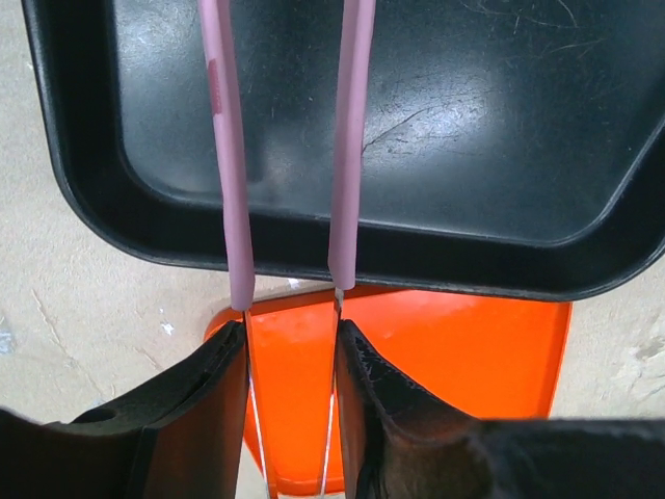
<question>how far is the black tray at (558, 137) in front of gripper along the direction its pointing
Tell me briefly.</question>
<answer>The black tray: 7.3cm.</answer>
<question>Is the black tray left or right of the gripper, and by how much? Tell me briefly.</question>
<answer>It comes to 10.5cm right.</answer>
